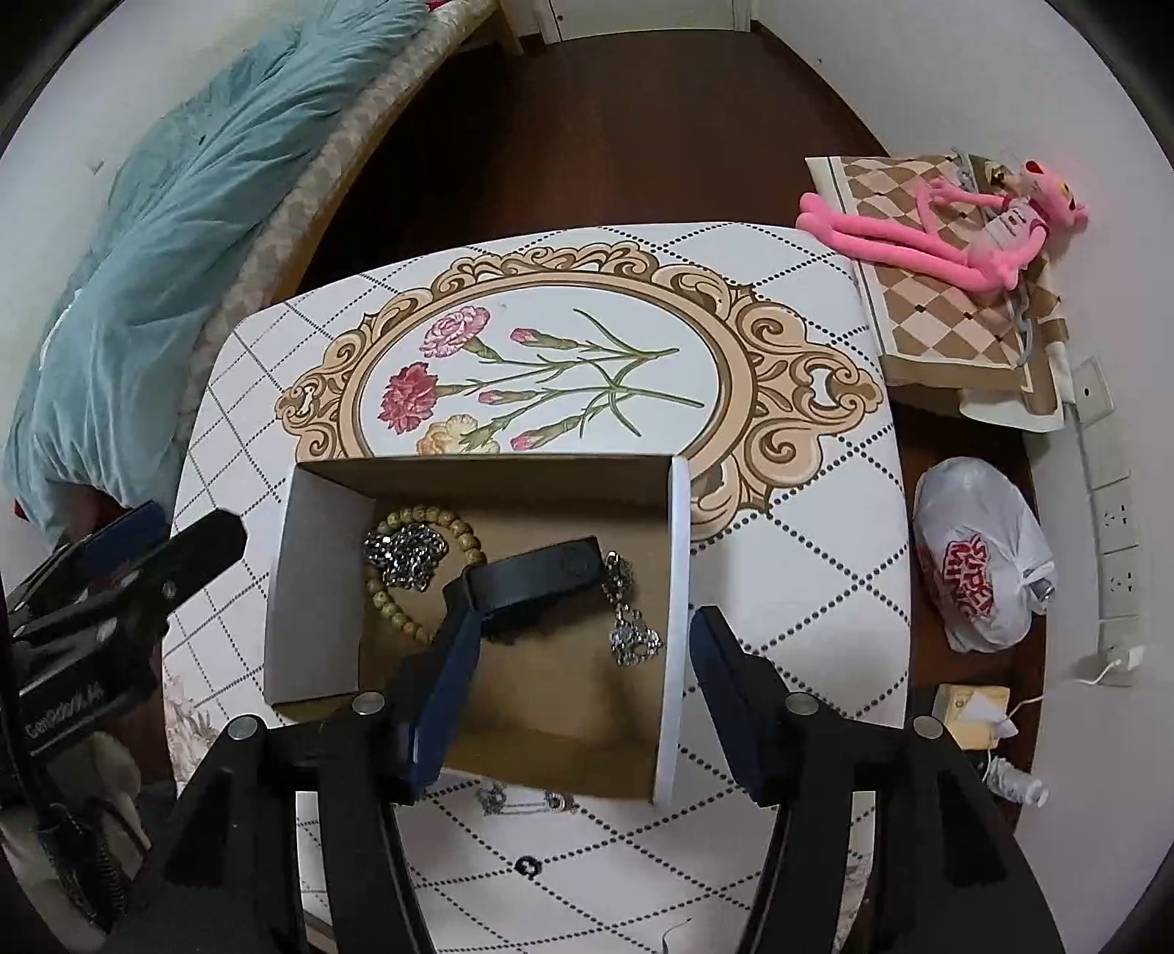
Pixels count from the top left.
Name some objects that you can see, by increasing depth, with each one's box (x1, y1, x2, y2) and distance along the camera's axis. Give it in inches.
1. silver earring: [602, 551, 663, 666]; 7.9 in
2. open cardboard box: [263, 454, 690, 805]; 7.9 in
3. gold bead bracelet: [365, 505, 486, 644]; 8.9 in

